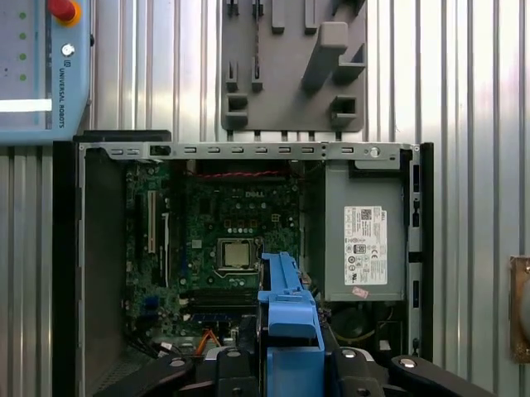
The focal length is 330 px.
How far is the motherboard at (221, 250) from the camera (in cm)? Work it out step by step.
Real size ≈ 24.0 cm
Edges: (127, 249), (298, 252)
Size in pixels = √((298 − 127)² + (252 − 249)²) = 171 px
Distance from the camera = focal length × real size / size in pixels = 330 × 24.0 / 171 = 46.3 cm
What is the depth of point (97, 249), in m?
0.35
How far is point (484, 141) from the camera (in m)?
0.48
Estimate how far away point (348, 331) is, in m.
0.47
